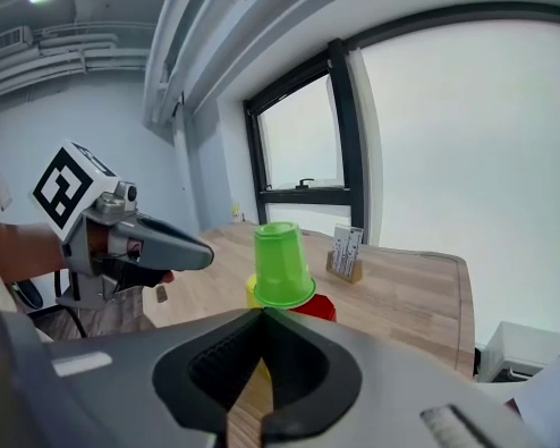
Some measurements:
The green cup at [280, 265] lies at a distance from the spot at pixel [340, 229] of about 0.36 meters.
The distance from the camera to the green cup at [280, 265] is 0.16 meters.
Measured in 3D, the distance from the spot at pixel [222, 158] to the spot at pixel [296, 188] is 0.67 meters.
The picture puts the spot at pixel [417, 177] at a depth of 0.71 meters.
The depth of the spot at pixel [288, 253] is 0.16 meters.
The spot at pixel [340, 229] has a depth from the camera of 0.48 meters.
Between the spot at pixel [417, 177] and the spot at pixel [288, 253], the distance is 0.90 meters.
